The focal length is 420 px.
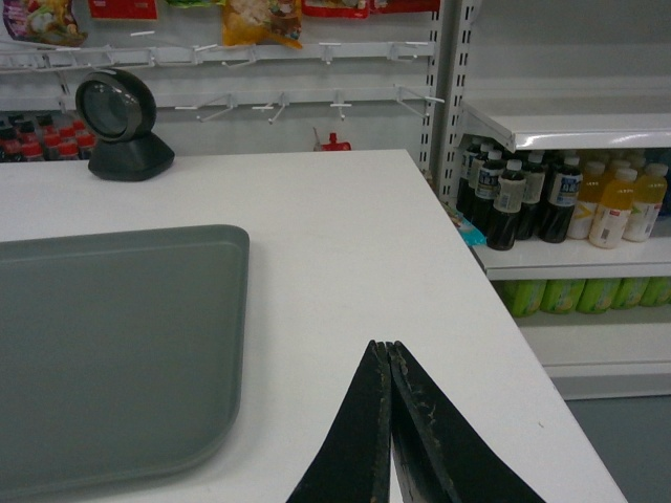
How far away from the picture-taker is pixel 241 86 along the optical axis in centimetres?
101.9

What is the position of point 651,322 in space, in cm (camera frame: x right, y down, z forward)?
(86.3, 17.7, 116.8)

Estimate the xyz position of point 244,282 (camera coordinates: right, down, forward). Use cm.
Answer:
(-7.8, 1.8, 33.2)

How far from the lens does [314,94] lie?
1035 millimetres

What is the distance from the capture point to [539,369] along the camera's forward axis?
0.283m

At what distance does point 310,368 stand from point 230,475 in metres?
0.084

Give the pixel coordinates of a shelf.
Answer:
(566,126)

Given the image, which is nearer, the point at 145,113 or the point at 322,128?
the point at 145,113

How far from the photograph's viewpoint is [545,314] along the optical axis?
119.3 centimetres

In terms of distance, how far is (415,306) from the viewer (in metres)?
0.338

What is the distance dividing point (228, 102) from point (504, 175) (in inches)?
26.80

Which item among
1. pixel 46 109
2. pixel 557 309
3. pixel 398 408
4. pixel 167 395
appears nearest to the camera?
pixel 398 408

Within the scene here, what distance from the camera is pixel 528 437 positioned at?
23.8cm

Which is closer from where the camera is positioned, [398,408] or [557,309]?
[398,408]

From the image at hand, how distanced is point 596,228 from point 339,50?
2.432ft

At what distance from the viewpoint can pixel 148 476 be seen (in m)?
0.208

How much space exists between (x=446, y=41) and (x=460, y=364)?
0.968m

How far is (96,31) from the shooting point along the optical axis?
91.0cm
